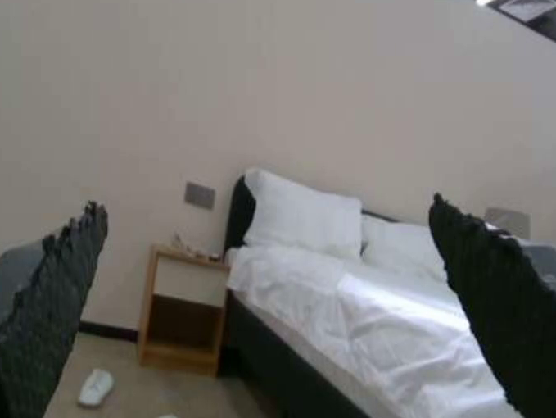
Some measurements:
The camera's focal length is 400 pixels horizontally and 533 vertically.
Need depth of point (x=349, y=320) from the camera. [meters] Round it.
1.1 m
Could you figure out which of point (x=453, y=380) and point (x=354, y=221) is farther away?
Point (x=354, y=221)
What's farther from the viewpoint: point (x=411, y=182) or point (x=43, y=25)?
Point (x=411, y=182)
Checking: how far is point (x=56, y=34) from my camera right now in meters? Round it.
2.0 m
Range to point (x=376, y=300) in meters? Round it.
1.1 m
